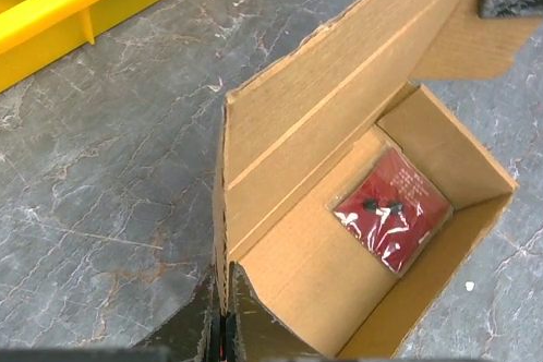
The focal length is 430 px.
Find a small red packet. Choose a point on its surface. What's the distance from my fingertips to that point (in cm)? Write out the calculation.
Where the fingertips would meet: pixel (223, 277), depth ≈ 14.9 cm
Small red packet: pixel (396, 209), depth ≈ 29.5 cm
Ahead = object depth - fingertip depth = 29.5 - 14.9 = 14.6 cm
Right of the fingertips ≈ 11.7 cm
Down from the fingertips ≈ -2.7 cm
Distance = √(ahead² + right² + down²) = √(14.6² + 11.7² + (-2.7)²) = 18.9 cm
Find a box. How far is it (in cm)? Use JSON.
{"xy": [280, 111], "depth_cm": 12.1}
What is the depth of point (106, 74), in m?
0.279
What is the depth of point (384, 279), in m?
0.283
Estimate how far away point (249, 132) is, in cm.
11.0
